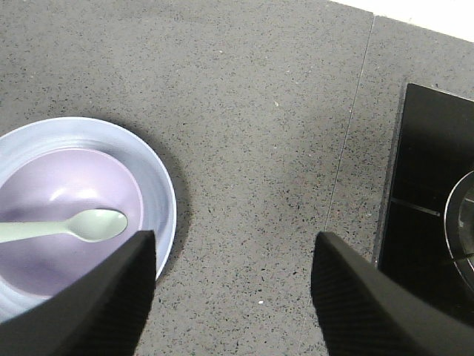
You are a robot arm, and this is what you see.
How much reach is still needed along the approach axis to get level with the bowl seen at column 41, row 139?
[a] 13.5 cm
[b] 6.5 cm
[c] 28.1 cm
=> c
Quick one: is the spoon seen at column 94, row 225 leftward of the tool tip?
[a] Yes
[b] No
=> a
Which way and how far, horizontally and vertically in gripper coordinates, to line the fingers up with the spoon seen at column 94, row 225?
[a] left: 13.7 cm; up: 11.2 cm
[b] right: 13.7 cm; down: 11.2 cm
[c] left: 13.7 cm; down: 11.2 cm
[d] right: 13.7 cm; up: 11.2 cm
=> c
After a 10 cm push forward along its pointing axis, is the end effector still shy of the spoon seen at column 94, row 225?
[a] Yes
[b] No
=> a
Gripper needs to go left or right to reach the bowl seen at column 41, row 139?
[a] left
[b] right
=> a
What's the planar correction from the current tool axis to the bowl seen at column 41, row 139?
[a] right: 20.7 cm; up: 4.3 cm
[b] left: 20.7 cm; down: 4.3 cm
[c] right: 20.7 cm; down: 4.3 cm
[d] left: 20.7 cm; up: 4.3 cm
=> b
